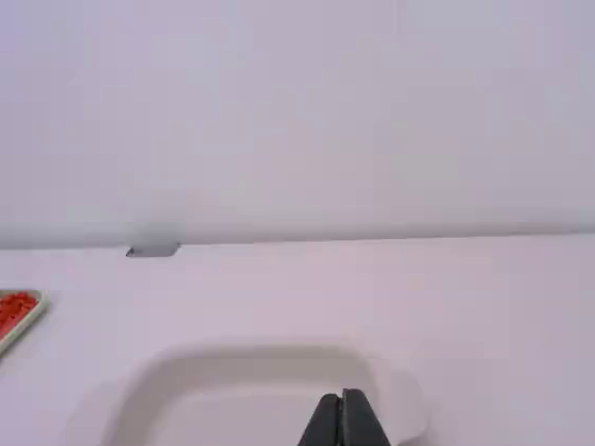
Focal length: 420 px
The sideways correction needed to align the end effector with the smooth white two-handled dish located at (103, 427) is 15.6 centimetres to the left.
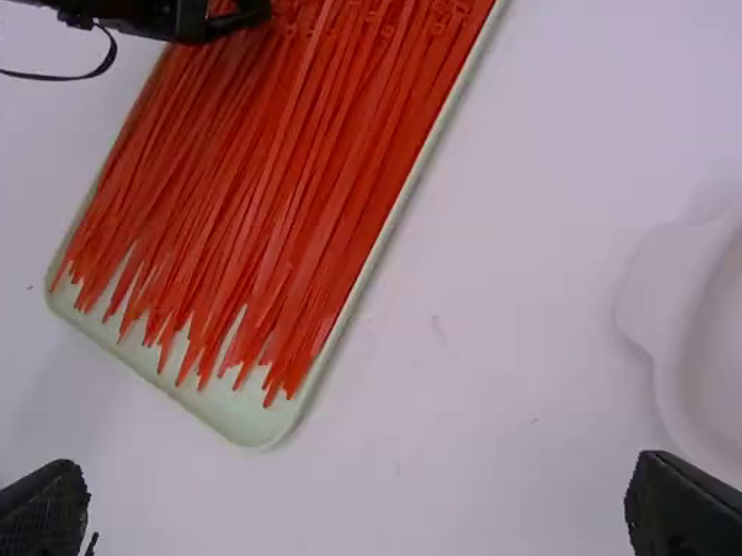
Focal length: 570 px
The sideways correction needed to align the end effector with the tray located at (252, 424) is 6.6 centimetres to the left.
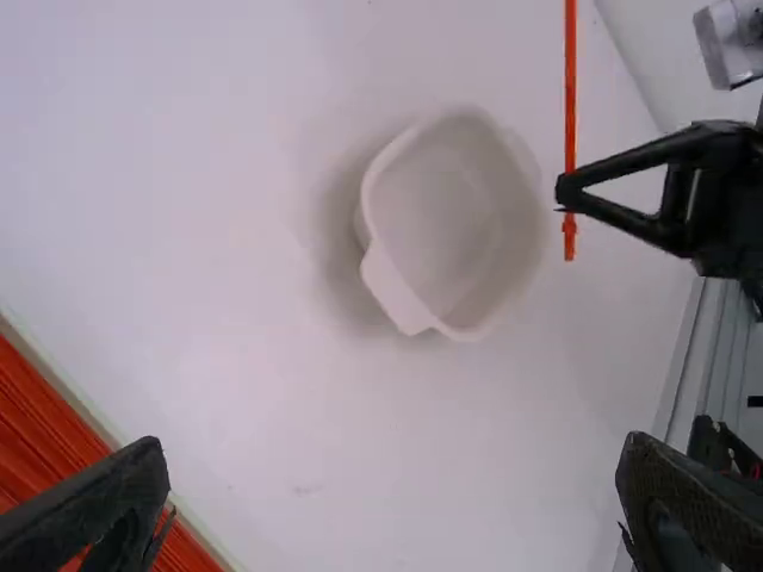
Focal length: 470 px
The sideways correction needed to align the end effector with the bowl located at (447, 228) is 4.5 centimetres to the right.
